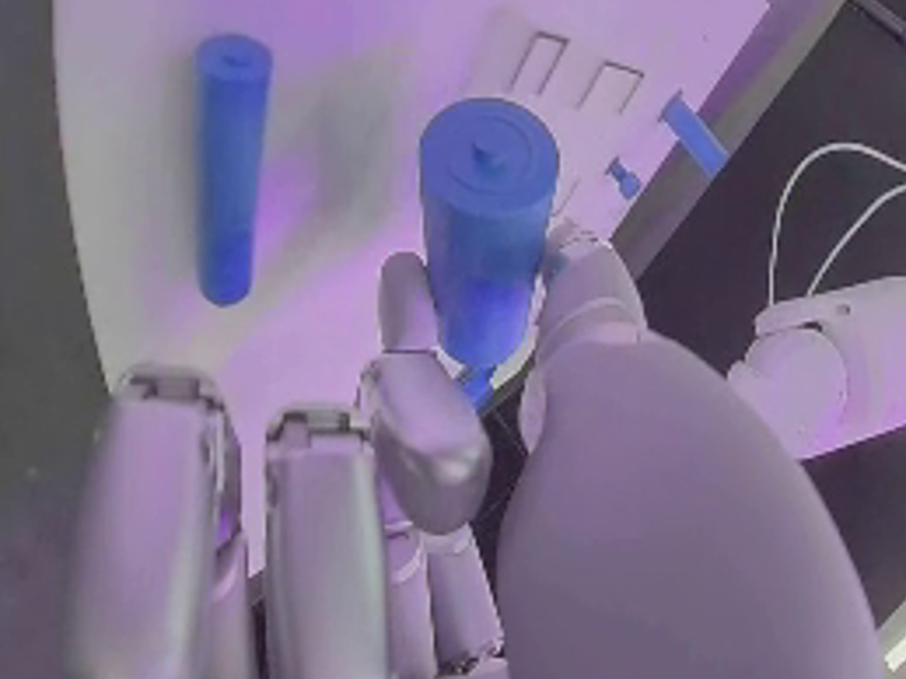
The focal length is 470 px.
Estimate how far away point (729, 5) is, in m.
0.231
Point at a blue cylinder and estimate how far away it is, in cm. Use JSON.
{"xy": [232, 75], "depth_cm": 6.7}
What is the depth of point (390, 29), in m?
0.100
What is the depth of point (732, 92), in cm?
38.4
